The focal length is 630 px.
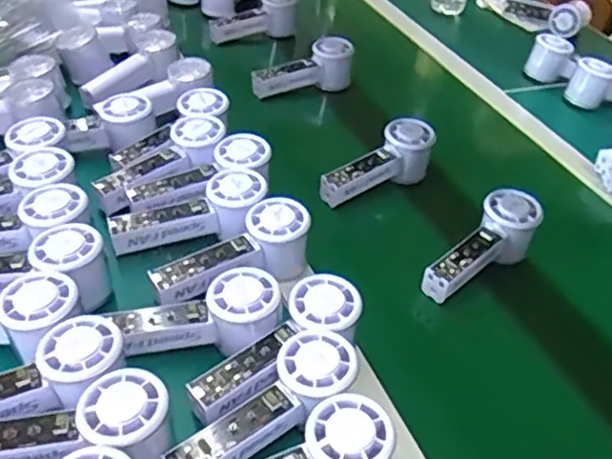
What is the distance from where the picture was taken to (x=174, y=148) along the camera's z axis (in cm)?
66.4

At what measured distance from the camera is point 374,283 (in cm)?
81.3

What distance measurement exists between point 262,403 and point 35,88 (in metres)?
0.479

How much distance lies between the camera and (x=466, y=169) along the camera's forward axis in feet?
4.377

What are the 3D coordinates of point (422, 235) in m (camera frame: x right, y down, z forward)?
(0.145, 0.008, 0.789)

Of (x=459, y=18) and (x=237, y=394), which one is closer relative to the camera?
(x=237, y=394)

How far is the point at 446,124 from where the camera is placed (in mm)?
1327

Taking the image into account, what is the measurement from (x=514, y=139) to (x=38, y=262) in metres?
1.023

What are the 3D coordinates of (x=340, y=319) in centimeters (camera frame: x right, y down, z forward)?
(2.7, 6.9, 48.9)

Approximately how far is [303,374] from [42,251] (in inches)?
9.28

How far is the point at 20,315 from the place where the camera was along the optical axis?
46.1 cm

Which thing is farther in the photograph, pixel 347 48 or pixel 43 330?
pixel 347 48

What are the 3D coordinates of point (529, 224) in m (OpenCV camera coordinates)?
(0.222, -0.005, 0.631)

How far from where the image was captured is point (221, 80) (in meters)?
1.047

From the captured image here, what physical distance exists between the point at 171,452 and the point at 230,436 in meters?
0.040

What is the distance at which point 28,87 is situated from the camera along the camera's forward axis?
71.4cm

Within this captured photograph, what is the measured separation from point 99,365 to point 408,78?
1033mm

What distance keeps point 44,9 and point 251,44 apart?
12.43 inches

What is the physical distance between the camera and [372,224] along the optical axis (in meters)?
0.795

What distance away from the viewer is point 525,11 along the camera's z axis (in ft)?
4.039

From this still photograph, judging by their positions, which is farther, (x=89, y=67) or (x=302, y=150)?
(x=302, y=150)

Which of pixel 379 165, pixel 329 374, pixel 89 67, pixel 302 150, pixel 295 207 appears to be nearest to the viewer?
pixel 329 374

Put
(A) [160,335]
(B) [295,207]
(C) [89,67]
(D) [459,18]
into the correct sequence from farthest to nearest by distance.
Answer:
(D) [459,18] → (C) [89,67] → (B) [295,207] → (A) [160,335]
